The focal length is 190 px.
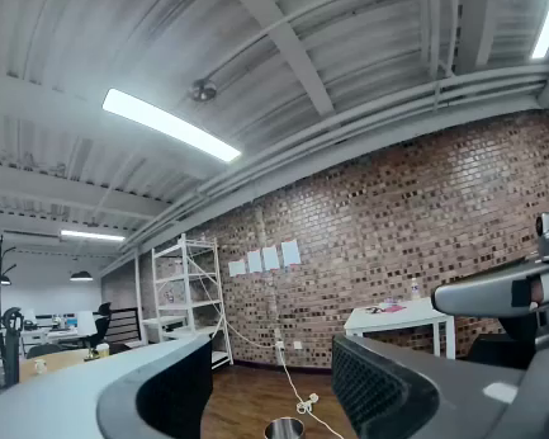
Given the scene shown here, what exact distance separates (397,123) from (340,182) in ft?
3.200

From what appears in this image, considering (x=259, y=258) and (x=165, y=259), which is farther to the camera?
(x=165, y=259)

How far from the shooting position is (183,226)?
3.550m

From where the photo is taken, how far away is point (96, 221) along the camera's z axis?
341.9 cm

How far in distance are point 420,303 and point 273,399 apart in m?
1.623

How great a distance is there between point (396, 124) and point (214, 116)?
79.37 inches

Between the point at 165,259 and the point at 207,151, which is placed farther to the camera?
the point at 165,259

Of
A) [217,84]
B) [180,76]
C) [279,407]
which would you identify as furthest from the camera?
[217,84]

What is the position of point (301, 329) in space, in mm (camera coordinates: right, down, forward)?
(312, 1256, 1972)

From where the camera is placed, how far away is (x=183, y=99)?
5.485ft

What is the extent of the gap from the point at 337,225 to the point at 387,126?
130.8cm

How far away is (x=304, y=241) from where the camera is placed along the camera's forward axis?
86.74 inches

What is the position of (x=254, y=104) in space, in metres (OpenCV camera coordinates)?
(-0.211, -1.228, 1.925)

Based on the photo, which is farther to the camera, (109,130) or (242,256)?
(242,256)

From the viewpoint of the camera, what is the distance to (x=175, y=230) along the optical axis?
12.068 feet

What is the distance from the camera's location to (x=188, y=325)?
9.600 ft

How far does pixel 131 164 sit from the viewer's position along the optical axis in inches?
90.02

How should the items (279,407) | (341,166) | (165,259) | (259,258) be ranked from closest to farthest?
(279,407)
(341,166)
(259,258)
(165,259)

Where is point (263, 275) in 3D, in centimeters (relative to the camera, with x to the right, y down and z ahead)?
(-14.7, 72.3, 238.5)

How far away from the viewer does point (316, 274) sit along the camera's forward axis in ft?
6.699

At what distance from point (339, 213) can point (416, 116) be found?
145.8 cm

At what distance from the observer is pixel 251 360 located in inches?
85.96

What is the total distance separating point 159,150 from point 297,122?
1.639m
